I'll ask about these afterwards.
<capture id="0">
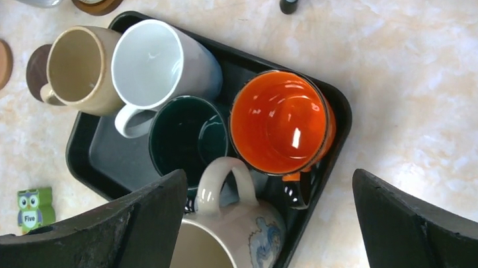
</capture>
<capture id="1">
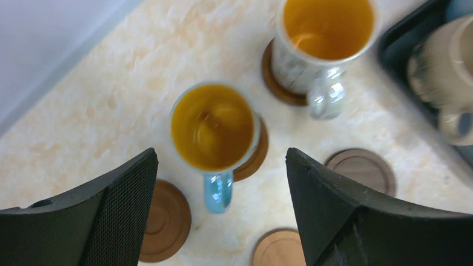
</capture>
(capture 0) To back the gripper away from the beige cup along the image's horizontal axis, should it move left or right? Right
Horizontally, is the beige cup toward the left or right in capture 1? Right
